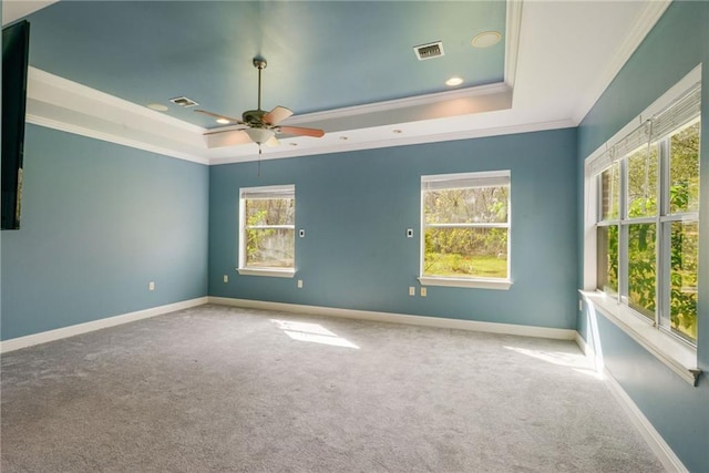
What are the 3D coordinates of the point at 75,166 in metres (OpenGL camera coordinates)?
(-3.32, 0.83, -4.39)

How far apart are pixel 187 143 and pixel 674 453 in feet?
18.8

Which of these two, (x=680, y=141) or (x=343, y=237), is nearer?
(x=680, y=141)

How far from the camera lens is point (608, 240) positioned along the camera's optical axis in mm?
3477

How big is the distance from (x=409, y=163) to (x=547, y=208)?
69.8 inches

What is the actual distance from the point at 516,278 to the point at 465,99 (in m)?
2.16

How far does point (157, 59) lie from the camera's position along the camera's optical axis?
321cm

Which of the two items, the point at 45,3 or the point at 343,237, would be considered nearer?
the point at 45,3

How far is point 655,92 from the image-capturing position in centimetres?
219

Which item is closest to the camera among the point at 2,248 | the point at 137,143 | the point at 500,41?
the point at 500,41

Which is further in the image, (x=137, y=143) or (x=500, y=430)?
(x=137, y=143)

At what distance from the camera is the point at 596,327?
332cm

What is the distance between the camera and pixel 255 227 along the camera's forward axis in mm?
6102

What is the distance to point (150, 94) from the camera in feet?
13.0

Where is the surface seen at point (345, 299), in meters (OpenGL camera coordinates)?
(-0.14, -0.91, -5.33)

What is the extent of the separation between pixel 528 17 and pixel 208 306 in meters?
5.66

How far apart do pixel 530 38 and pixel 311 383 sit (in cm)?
300

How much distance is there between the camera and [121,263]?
4922 mm

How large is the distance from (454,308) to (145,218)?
4450mm

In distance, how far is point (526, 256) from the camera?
437 cm

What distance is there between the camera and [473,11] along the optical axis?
8.30 feet

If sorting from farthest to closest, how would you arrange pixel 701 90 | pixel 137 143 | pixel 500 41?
pixel 137 143, pixel 500 41, pixel 701 90

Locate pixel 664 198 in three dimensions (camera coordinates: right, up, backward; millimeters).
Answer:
(1881, 229, -2236)
